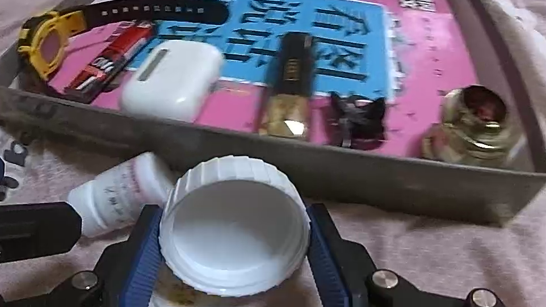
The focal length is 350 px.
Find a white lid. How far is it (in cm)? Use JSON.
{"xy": [234, 223], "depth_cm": 10.6}
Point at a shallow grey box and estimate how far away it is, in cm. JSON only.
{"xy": [326, 172], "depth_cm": 13.0}
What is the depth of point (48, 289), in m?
0.130
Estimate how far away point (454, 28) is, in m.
0.216
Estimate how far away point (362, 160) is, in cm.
11.9
